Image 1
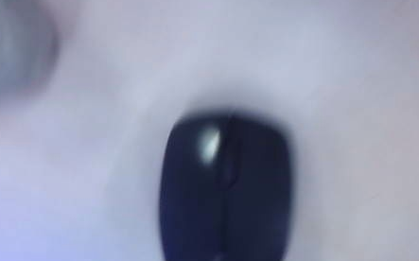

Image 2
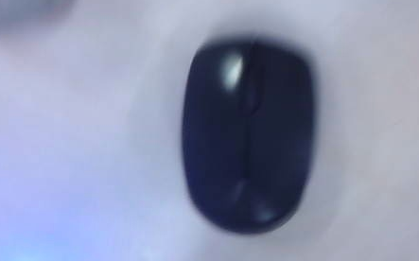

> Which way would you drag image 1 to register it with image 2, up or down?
Up
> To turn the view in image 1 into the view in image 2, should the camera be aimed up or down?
Down
